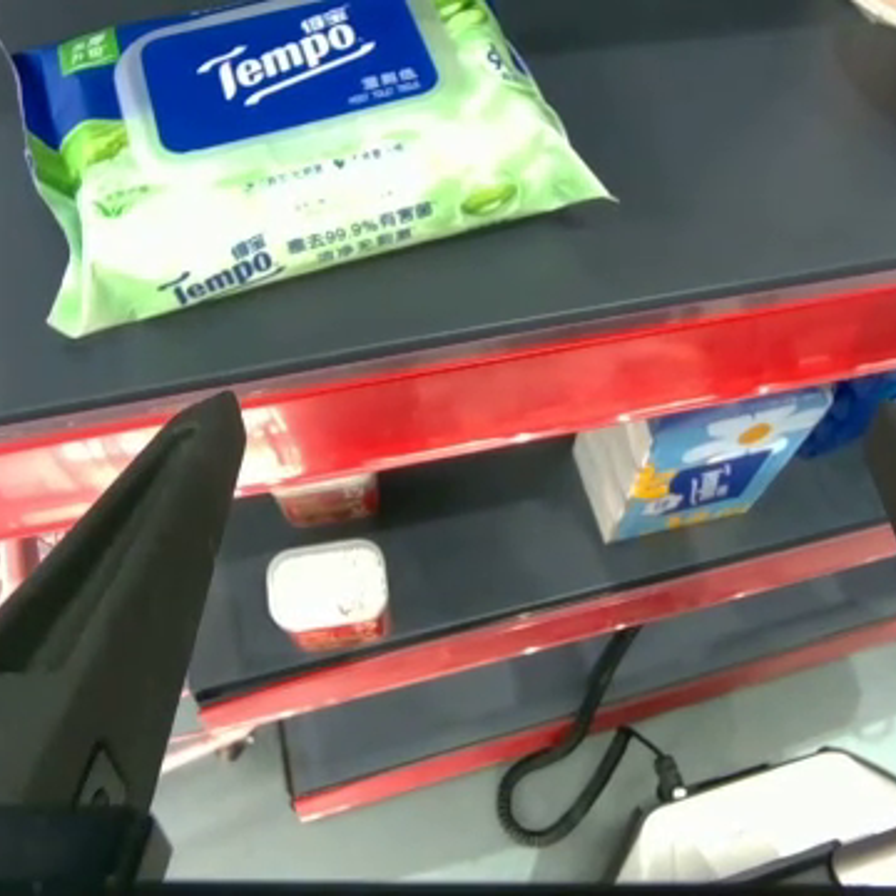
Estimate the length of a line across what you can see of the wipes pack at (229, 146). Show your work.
Physical size ≈ 17.9 cm
Edge pixels: (41, 196), (525, 69)
Size in the image = √((525 − 41)² + (196 − 69)²) = 500 px
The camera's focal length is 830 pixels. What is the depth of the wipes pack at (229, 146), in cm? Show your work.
Distance from the camera = focal length × physical size / size in the image = 830 × 17.9 / 500 = 29.7 cm
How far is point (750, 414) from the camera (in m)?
0.56
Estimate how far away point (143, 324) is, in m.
0.30
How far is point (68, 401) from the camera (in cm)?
28.3
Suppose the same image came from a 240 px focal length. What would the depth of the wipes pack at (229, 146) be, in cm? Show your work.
Distance from the camera = focal length × physical size / size in the image = 240 × 17.9 / 500 = 8.6 cm
